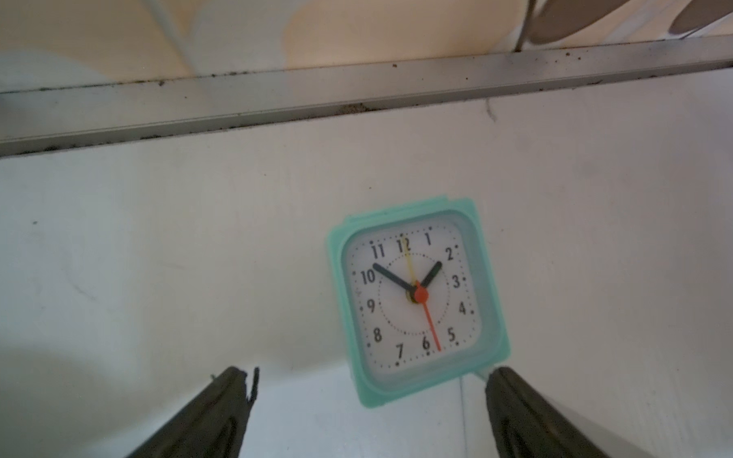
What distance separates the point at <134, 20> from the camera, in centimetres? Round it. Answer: The point at <134, 20> appears at a camera distance of 10 cm.
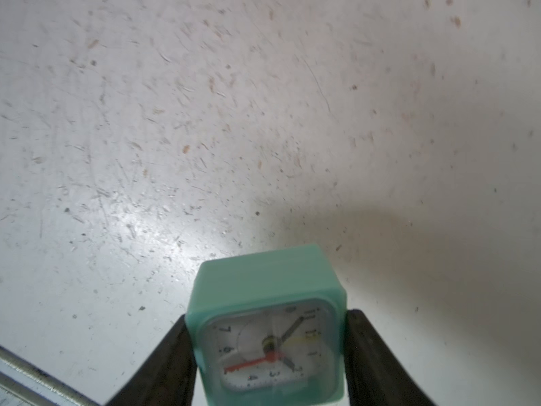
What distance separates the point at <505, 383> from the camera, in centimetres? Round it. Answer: The point at <505, 383> appears at a camera distance of 19 cm.
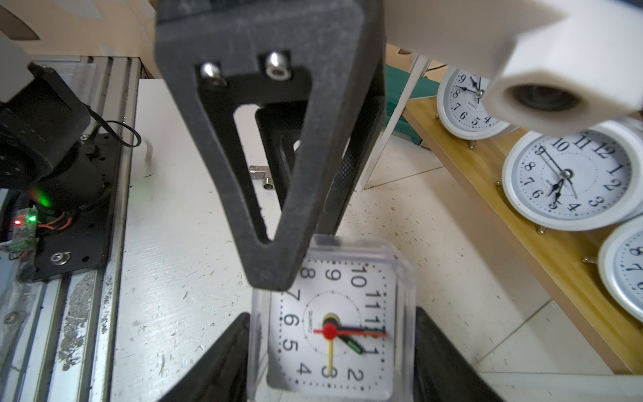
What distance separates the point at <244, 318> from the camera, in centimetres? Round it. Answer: The point at <244, 318> appears at a camera distance of 9 cm.
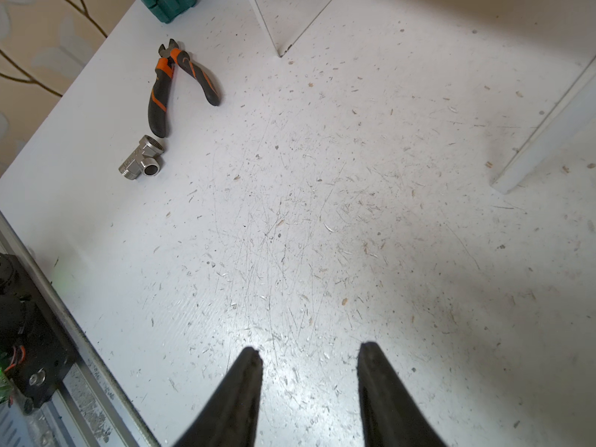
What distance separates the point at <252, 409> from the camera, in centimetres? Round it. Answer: The point at <252, 409> appears at a camera distance of 9 cm.
